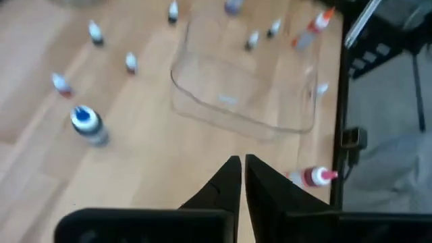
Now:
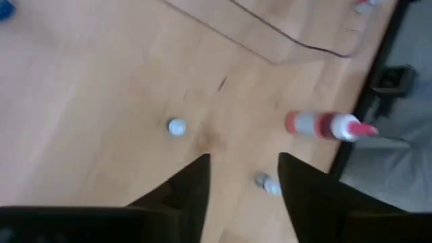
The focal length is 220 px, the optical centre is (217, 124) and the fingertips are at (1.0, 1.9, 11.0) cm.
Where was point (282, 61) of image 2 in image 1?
[271, 138]
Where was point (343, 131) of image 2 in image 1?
[319, 179]
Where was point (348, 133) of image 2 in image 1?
[322, 180]
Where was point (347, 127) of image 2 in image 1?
[320, 176]
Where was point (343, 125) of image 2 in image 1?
[318, 175]
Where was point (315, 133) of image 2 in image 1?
[303, 184]
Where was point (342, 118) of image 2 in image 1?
[316, 170]
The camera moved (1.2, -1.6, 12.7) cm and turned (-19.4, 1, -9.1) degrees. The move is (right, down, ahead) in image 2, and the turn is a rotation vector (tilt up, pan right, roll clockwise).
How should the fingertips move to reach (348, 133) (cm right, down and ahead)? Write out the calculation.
In image 1: (322, 180)
Lens distortion: small
Without the rotation = (322, 180) rotated by (19.4, -1, 9.1) degrees = (309, 119)
Parallax in x = 309 - 348 = -39 px
Pixels from centre = 309 - 217 = 92 px
Depth = (focal length * move right - pixels from centre * move ahead) / parallax = (220 * 1.2 - 92 * 12.7) / (-39) = (264 - 1168.4) / (-39) = -904.4 / (-39) = 23.2 cm
Right of the camera ≈ 14.0 cm
Down from the camera ≈ 1.0 cm
From the fingertips = (right, down, depth) - fingertips = (14.0, 1.0, 23.2) - (1.0, 1.9, 11.0) = (13.0, -0.9, 12.2) cm
Would the fingertips close on that exact spot? no
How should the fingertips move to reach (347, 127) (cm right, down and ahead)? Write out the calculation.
In image 1: (320, 176)
Lens distortion: small
Without the rotation = (320, 176) rotated by (19.4, -1, 9.1) degrees = (309, 115)
Parallax in x = 309 - 347 = -38 px
Pixels from centre = 309 - 217 = 92 px
Depth = (focal length * move right - pixels from centre * move ahead) / parallax = (220 * 1.2 - 92 * 12.7) / (-38) = (264 - 1168.4) / (-38) = -904.4 / (-38) = 23.8 cm
Right of the camera ≈ 14.3 cm
Down from the camera ≈ 0.3 cm
From the fingertips = (right, down, depth) - fingertips = (14.3, 0.3, 23.8) - (1.0, 1.9, 11.0) = (13.3, -1.6, 12.8) cm
Would the fingertips close on that exact spot? no
